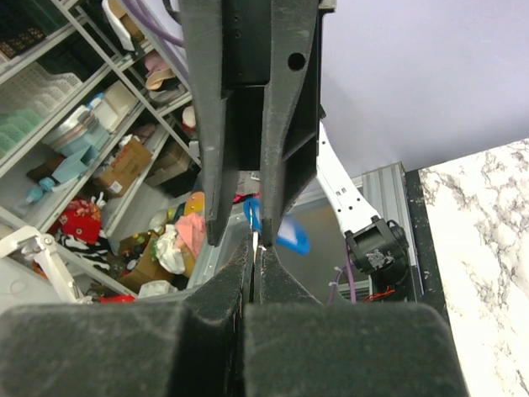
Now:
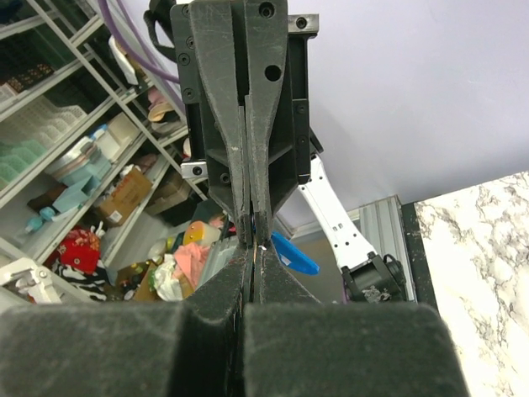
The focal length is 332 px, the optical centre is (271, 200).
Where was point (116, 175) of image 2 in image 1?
[115, 145]
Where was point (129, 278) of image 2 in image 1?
[131, 248]
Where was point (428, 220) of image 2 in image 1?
[432, 187]
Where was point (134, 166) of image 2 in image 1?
[132, 137]
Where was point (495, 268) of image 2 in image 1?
[499, 234]
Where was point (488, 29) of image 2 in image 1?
out of view
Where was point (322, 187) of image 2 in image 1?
[325, 153]
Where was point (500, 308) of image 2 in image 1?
[502, 272]
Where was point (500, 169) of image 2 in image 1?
[508, 135]
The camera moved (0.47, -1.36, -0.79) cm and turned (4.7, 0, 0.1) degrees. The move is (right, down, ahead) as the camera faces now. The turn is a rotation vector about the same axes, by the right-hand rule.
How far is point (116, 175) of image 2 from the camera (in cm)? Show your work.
In image 1: (115, 145)
Lens distortion: small
Corrected for the turn = (115, 145) rotated by (-4.7, 0, -0.1) degrees = (117, 173)
Disparity in y = 173 − 175 = -2 px, too small to triangulate
Depth by eye ≈ 228.7 cm
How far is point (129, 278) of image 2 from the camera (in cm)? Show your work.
In image 1: (131, 248)
Lens distortion: small
Corrected for the turn = (131, 248) rotated by (-4.7, 0, -0.1) degrees = (129, 276)
Disparity in y = 276 − 278 = -2 px, too small to triangulate
Depth by eye ≈ 216.1 cm
